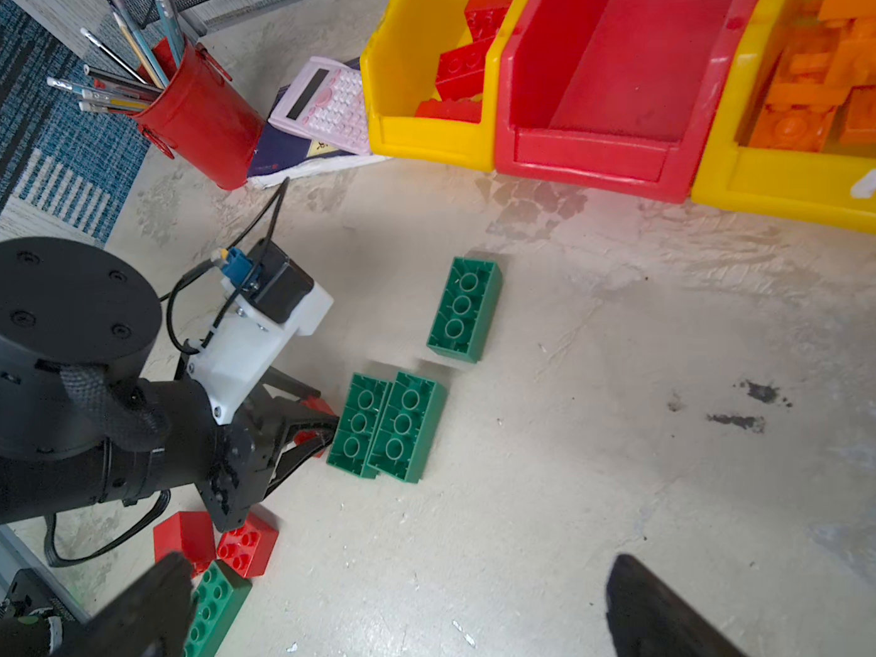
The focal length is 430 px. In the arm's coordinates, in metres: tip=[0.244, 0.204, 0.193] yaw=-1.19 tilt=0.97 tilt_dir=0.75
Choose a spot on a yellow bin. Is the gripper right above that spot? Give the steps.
Yellow bin: pixel (425, 26)
Where the gripper would land: (543, 559)
Gap right in the image ≈ -0.032 m
Gap up in the image ≈ 0.378 m
Image right, in the arm's axes = (cos(yaw), sin(yaw)) = (cos(-1.19), sin(-1.19)) = (0.372, -0.928)
Image up, in the arm's axes = (-sin(yaw), cos(yaw)) = (0.928, 0.372)
Move = gap right * image right + gap up * image up = -0.032 * (0.372, -0.928) + 0.378 * (0.928, 0.372) = (0.339, 0.170) m
New position = tip + move = (0.244, 0.204) + (0.339, 0.170) = (0.583, 0.374) m
Length of the move = sqrt(0.339^2 + 0.170^2) = 0.379 m
Lined up (within 0.02 m)? 0.379 >= 0.02, so no
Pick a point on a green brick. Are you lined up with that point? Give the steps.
Green brick: pixel (475, 278)
Where the gripper would land: (543, 559)
Gap right in the image ≈ -0.018 m
Gap up in the image ≈ 0.163 m
Image right, in the arm's axes = (cos(yaw), sin(yaw)) = (cos(-1.19), sin(-1.19)) = (0.372, -0.928)
Image up, in the arm's axes = (-sin(yaw), cos(yaw)) = (0.928, 0.372)
Move = gap right * image right + gap up * image up = -0.018 * (0.372, -0.928) + 0.163 * (0.928, 0.372) = (0.145, 0.077) m
New position = tip + move = (0.244, 0.204) + (0.145, 0.077) = (0.389, 0.281) m
Length of the move = sqrt(0.145^2 + 0.077^2) = 0.164 m
Lined up (within 0.02 m)? 0.164 >= 0.02, so no
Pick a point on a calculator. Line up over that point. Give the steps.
Calculator: pixel (320, 110)
Where the gripper would land: (543, 559)
Gap right in the image ≈ -0.155 m
Gap up in the image ≈ 0.375 m
Image right, in the arm's axes = (cos(yaw), sin(yaw)) = (cos(-1.19), sin(-1.19)) = (0.372, -0.928)
Image up, in the arm's axes = (-sin(yaw), cos(yaw)) = (0.928, 0.372)
Move = gap right * image right + gap up * image up = -0.155 * (0.372, -0.928) + 0.375 * (0.928, 0.372) = (0.290, 0.283) m
New position = tip + move = (0.244, 0.204) + (0.290, 0.283) = (0.534, 0.487) m
Length of the move = sqrt(0.290^2 + 0.283^2) = 0.405 m
Lined up before the move (within 0.02 m)? 0.405 >= 0.02, so no
